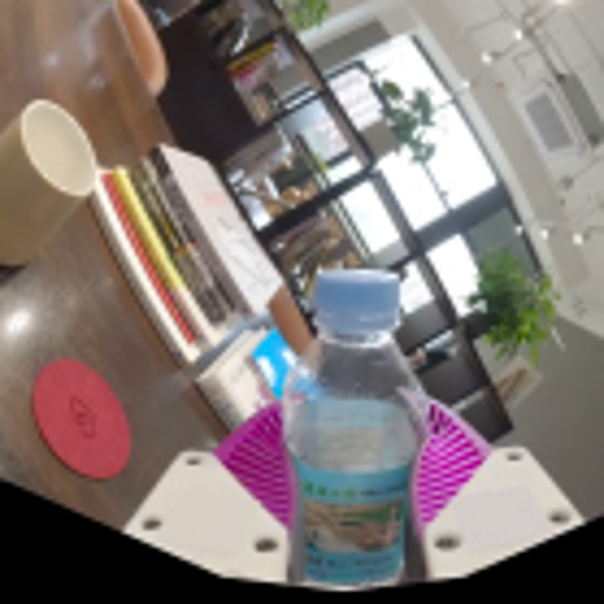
- Say the depth of the point at [71, 223]. Use m. Digits only.
= 0.31
- Distance of the point at [280, 149] from the lens (m)? Digits only.
= 1.54
- Find the distance between the point at [319, 236] and the camera. Use m. Digits only.
= 1.59
- what depth is the point at [428, 197] at
Use m. Digits only.
= 5.74
- Calculate the distance from the point at [428, 197] to the point at [84, 10]. Use m. Digits only.
= 5.94
- I'd like the distance from the camera to the point at [84, 10]. Use m. Digits only.
= 0.46
